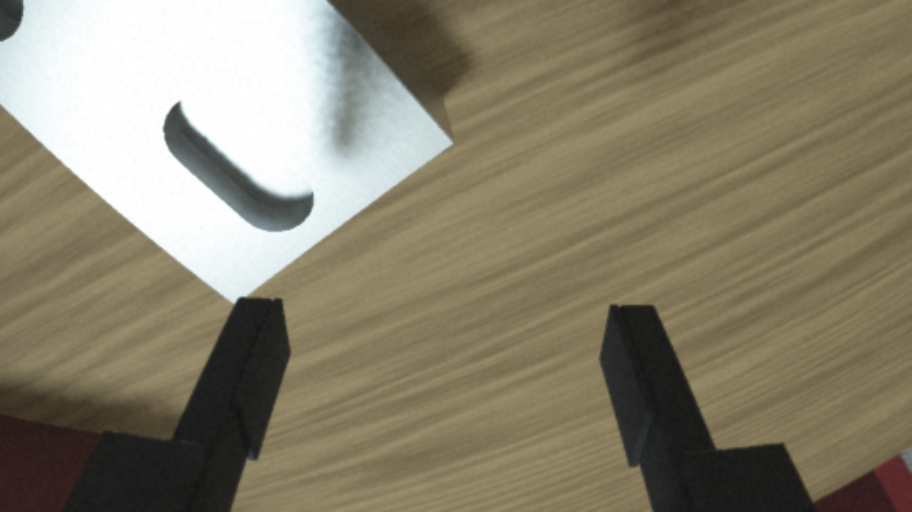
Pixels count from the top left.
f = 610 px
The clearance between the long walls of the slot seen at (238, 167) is 1.0 in.
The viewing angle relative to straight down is 39°.
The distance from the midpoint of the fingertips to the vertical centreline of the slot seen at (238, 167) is 2.2 in.
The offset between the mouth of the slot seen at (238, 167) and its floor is 0.5 in.
